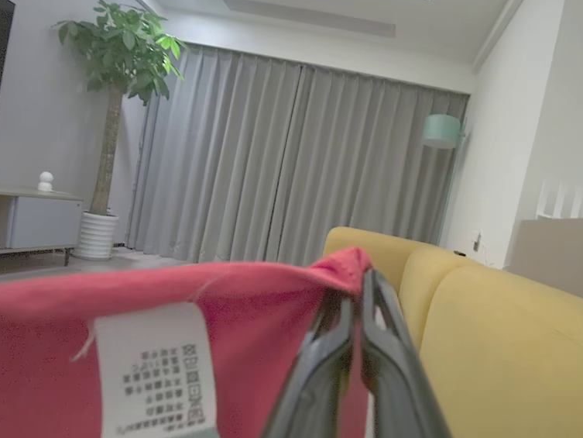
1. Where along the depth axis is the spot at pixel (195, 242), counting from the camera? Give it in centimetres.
389 centimetres, roughly.
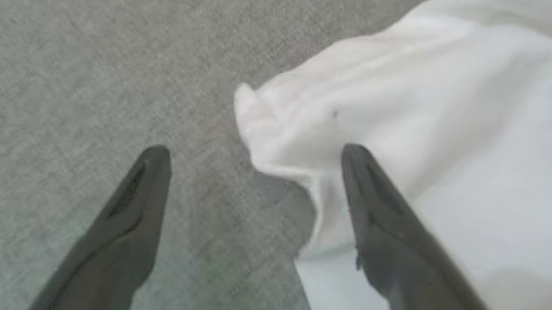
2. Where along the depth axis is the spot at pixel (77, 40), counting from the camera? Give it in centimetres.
13 centimetres, roughly.
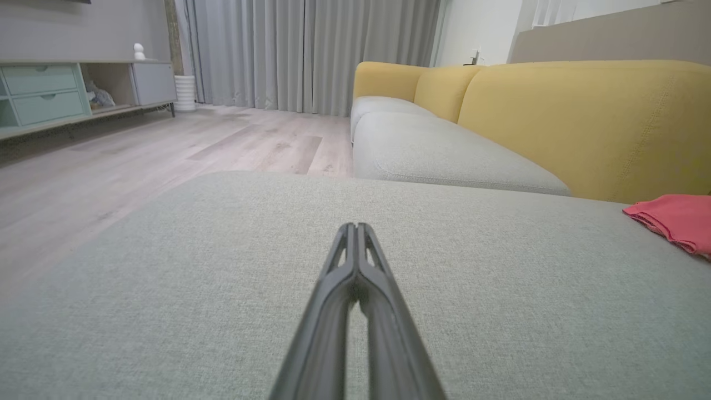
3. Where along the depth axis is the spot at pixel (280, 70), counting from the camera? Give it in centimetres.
340 centimetres, roughly.
